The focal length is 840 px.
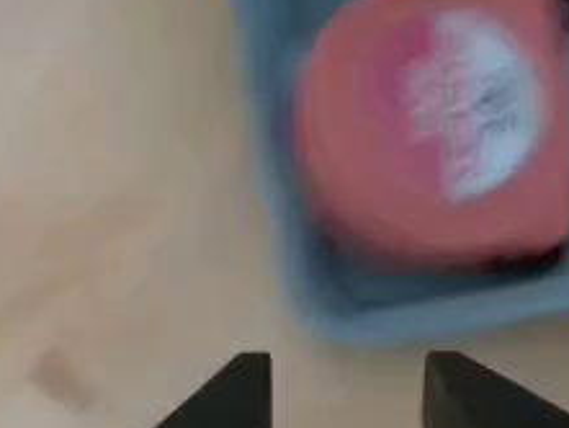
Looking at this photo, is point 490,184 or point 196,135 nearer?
point 490,184

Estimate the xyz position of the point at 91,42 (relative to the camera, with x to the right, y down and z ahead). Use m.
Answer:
(-0.049, -0.043, 0.215)

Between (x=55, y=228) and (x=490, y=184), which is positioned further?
(x=55, y=228)

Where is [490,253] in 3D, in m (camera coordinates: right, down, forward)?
(0.043, 0.008, 0.173)

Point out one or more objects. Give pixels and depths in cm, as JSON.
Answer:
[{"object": "round red tape measure", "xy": [446, 88], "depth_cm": 17.6}]

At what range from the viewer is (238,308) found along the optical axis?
0.645ft

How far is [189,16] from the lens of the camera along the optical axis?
0.703 feet

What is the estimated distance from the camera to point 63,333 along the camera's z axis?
0.20 metres

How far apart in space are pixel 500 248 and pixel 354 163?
0.114 ft

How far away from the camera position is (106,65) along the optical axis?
213 mm

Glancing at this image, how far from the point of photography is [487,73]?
177 millimetres

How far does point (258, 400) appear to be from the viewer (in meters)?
0.09

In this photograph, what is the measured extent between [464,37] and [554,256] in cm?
5.0

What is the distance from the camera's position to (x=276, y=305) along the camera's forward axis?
7.72 inches

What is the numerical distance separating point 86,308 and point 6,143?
0.05m

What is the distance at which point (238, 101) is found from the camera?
208mm

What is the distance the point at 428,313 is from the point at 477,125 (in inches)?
1.59
